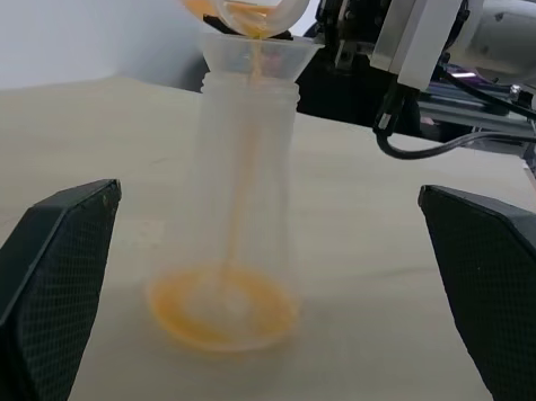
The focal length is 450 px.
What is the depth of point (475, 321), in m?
0.077
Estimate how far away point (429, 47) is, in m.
0.217
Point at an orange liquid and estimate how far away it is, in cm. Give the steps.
Position in the image: (225, 309)
Edge pixels: (152, 311), (296, 305)
Span in pixels = √((296 − 152)² + (311 − 305)²) = 144 px
Real span ≈ 8.5 cm
Distance = focal length × real span ÷ span in pixels = 450 × 8.5 ÷ 144 = 26.6 cm
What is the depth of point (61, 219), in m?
0.072
